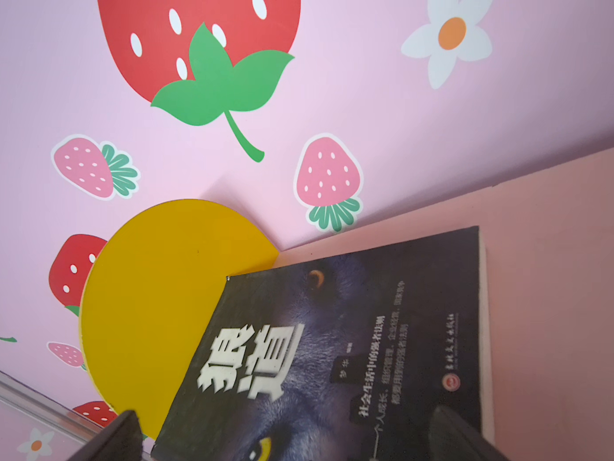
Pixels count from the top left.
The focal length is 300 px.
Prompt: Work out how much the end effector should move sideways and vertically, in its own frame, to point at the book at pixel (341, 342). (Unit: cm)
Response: right 3.2 centimetres, down 2.4 centimetres

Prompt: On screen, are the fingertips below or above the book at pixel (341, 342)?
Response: below

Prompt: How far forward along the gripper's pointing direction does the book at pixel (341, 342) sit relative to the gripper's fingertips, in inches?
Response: about 2.5 inches

